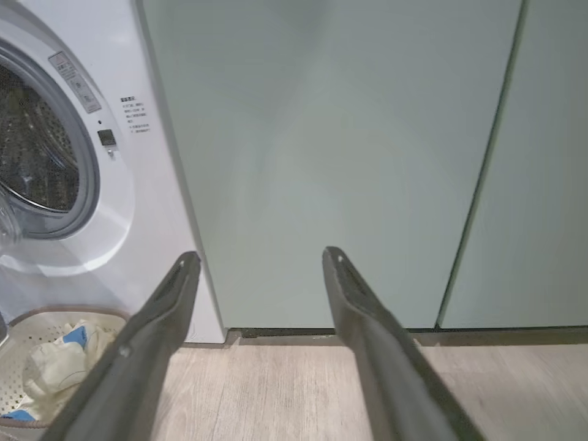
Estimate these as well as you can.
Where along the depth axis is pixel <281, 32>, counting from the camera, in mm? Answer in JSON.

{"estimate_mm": 335}

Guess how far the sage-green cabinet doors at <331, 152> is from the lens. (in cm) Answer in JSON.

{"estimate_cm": 41.2}

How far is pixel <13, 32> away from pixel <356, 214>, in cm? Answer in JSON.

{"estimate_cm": 52.5}

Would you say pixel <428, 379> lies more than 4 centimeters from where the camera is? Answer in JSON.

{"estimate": true}

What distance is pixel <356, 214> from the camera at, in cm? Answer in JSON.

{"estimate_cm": 46.4}

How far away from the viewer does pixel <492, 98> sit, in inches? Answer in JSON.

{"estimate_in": 15.0}

